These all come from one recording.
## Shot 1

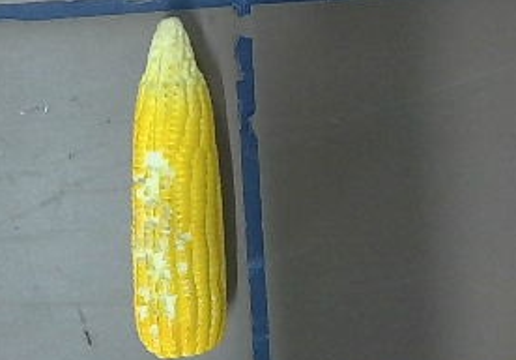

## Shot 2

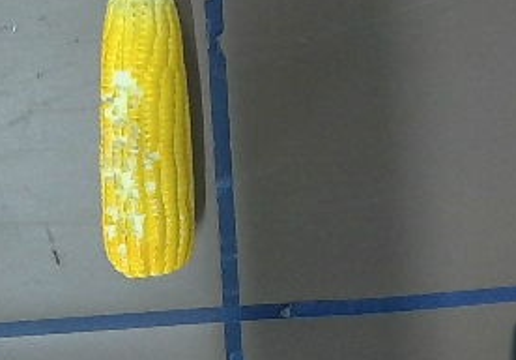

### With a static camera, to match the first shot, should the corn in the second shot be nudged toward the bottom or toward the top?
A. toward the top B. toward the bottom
B

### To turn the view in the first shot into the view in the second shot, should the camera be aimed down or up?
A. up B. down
B

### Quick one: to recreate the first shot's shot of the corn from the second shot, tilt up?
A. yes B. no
A

